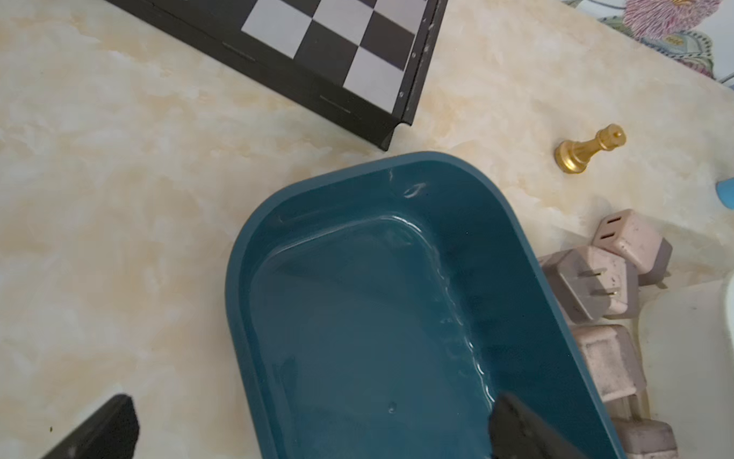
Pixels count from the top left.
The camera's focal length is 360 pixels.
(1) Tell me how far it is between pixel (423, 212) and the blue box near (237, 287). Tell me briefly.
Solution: Going straight from pixel (423, 212) to the blue box near (237, 287) covers 5.6 inches.
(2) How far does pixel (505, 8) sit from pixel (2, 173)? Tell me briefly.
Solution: The actual distance between pixel (2, 173) and pixel (505, 8) is close to 17.1 inches.
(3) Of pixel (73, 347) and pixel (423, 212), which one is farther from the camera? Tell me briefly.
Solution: For pixel (423, 212) versus pixel (73, 347), the deeper object is pixel (423, 212).
